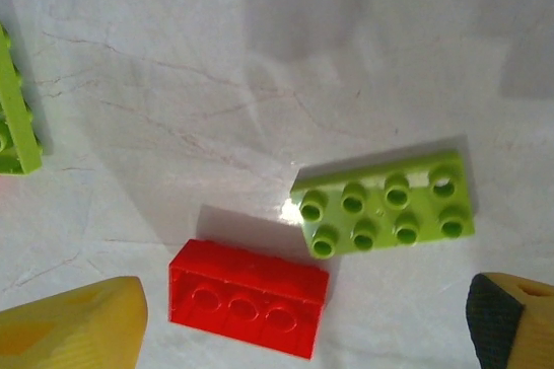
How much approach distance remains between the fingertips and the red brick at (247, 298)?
The red brick at (247, 298) is 5.2 centimeters ahead.
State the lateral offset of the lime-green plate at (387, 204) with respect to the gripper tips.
Roughly 2.9 centimeters to the right for the lime-green plate at (387, 204).
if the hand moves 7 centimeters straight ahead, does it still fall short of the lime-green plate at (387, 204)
no
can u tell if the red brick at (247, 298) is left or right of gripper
Left, that's it.
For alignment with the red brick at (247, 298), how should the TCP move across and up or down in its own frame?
The sideways and vertical offset from the gripper's axis to the red brick at (247, 298) is 2.4 centimeters to the left and 5.7 centimeters down.
